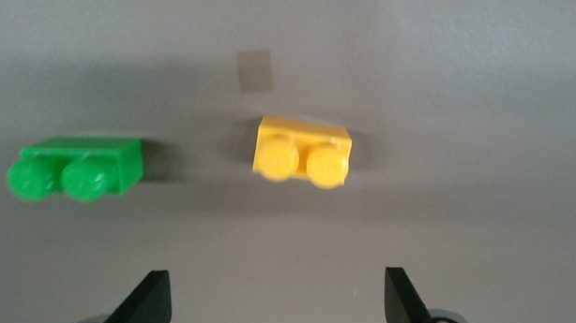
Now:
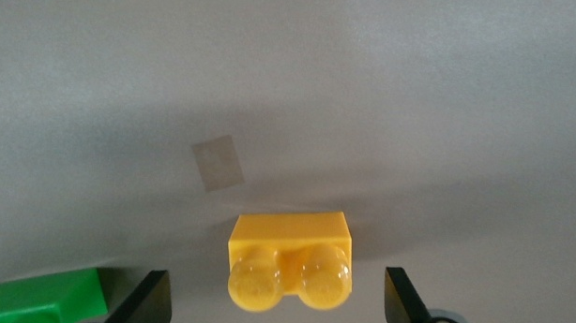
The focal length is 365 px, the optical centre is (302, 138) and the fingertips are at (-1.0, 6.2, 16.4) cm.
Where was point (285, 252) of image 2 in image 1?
[300, 142]
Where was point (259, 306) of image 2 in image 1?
[277, 174]
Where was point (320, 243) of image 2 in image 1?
[327, 140]
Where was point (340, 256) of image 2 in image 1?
[341, 151]
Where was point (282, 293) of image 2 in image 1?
[294, 170]
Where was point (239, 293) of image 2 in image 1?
[263, 162]
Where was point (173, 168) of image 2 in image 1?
[217, 68]
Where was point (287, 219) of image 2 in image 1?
[302, 124]
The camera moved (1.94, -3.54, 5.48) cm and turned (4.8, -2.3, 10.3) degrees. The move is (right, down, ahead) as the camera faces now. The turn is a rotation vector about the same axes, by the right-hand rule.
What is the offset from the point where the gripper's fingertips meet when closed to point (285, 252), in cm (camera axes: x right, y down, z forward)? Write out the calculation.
Same point in image 1: (300, 142)
Lens distortion: small
Corrected for the turn = (300, 142) rotated by (-4.8, 2.3, -10.3) degrees = (318, 172)
Shift in y = 172 - 252 = -80 px
Pixels from centre = 172 - 138 = 34 px
Depth = (focal length * move down - pixels from centre * move ahead) / shift = (365 * (-3.54) - 34 * 5.48) / (-80) = (-1292.1 - 186.32) / (-80) = -1478.42 / (-80) = 18.5 cm
Right of the camera = (x - centre x) * depth / focal length = (285 - 302) * 18.5 / 365 = -0.9 cm
Down from the camera = (y - centre y) * depth / focal length = (252 - 138) * 18.5 / 365 = 5.8 cm
From the fingertips = (right, down, depth) - fingertips = (-0.9, 5.8, 18.5) - (-1.0, 6.2, 16.4) = (0.1, -0.4, 2.1) cm
Would the fingertips close on that exact spot? no
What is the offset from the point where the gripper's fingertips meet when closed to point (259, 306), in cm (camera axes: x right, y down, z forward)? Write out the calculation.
Same point in image 1: (277, 174)
Lens distortion: small
Corrected for the turn = (277, 174) rotated by (-4.8, 2.3, -10.3) degrees = (301, 208)
Shift in y = 208 - 306 = -98 px
Pixels from centre = 208 - 138 = 70 px
Depth = (focal length * move down - pixels from centre * move ahead) / shift = (365 * (-3.54) - 70 * 5.48) / (-98) = (-1292.1 - 383.6) / (-98) = -1675.7 / (-98) = 17.1 cm
Right of the camera = (x - centre x) * depth / focal length = (259 - 302) * 17.1 / 365 = -2.0 cm
Down from the camera = (y - centre y) * depth / focal length = (306 - 138) * 17.1 / 365 = 7.9 cm
From the fingertips = (right, down, depth) - fingertips = (-2.0, 7.9, 17.1) - (-1.0, 6.2, 16.4) = (-1.0, 1.7, 0.7) cm
Would the fingertips close on that exact spot? maybe
